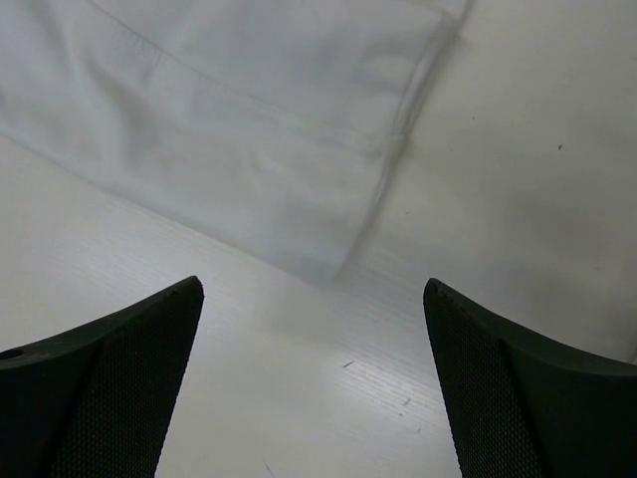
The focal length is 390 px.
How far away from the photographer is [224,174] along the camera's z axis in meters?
0.226

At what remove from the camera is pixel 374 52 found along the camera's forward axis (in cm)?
20.9

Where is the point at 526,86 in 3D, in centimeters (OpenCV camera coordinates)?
(10.8, -8.1, 21.0)

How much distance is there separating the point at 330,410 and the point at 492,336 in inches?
7.61

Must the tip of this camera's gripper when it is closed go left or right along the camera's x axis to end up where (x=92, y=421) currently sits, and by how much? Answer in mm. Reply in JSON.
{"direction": "left", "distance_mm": 43}

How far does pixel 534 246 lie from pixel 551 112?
0.076 meters

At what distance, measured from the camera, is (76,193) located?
232 millimetres

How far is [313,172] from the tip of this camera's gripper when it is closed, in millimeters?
93

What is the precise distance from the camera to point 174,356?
121mm

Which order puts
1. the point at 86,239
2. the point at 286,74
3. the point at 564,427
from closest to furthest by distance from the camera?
the point at 564,427, the point at 286,74, the point at 86,239

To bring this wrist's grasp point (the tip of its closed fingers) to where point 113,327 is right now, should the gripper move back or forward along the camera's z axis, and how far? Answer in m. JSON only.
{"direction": "back", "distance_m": 0.055}

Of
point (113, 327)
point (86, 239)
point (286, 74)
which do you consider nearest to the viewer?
point (113, 327)

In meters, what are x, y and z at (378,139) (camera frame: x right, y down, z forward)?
(0.029, -0.054, 0.219)

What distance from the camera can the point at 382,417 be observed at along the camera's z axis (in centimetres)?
25.6

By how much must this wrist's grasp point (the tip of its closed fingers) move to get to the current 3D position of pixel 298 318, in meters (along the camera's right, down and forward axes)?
(-0.012, 0.032, 0.094)

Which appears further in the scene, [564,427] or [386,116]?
[386,116]

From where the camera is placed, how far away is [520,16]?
0.665 feet

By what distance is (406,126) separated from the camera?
0.217 meters

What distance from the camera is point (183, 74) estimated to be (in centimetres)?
21.5

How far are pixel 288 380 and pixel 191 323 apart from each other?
0.439 ft

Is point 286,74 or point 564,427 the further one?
point 286,74

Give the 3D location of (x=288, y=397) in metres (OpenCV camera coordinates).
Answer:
(-0.026, 0.106, 0.256)

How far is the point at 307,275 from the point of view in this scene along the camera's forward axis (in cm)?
23.7

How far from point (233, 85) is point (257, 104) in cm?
1.6

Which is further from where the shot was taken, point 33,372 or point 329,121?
point 329,121

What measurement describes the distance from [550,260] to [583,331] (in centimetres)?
5.2

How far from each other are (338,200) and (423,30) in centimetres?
10.1
